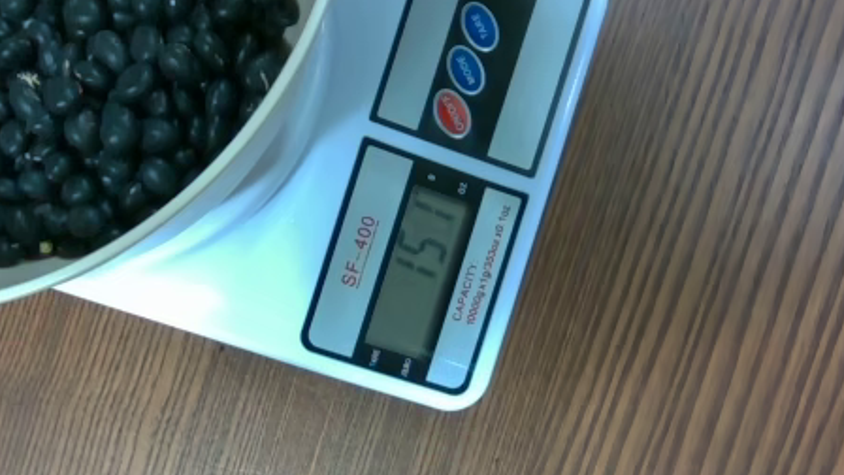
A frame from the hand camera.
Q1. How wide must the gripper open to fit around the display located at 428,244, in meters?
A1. Approximately 0.020 m.

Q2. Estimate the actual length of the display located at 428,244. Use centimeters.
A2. Approximately 5.1 cm.

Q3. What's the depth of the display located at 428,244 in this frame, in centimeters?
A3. Approximately 19.1 cm.

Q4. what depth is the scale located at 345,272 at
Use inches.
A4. Approximately 7.4 in.

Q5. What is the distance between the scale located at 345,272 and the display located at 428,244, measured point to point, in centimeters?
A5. Approximately 2.7 cm.

